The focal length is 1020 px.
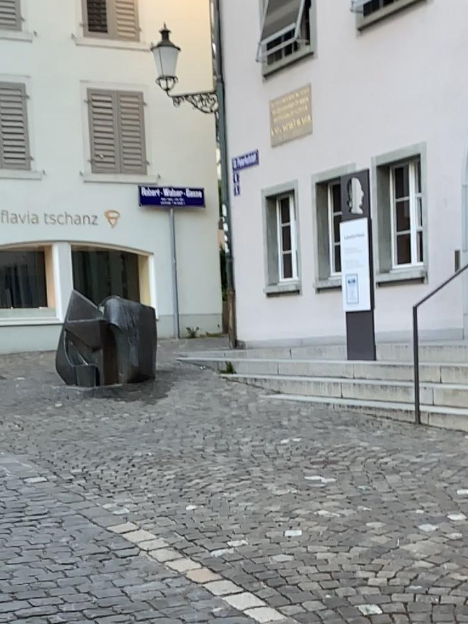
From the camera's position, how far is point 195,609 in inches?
167

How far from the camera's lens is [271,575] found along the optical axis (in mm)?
4542

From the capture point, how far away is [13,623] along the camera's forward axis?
13.3 ft

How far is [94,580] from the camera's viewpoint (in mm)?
4637

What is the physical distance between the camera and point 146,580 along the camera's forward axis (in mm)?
4618

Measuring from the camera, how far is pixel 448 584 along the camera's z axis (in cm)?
432
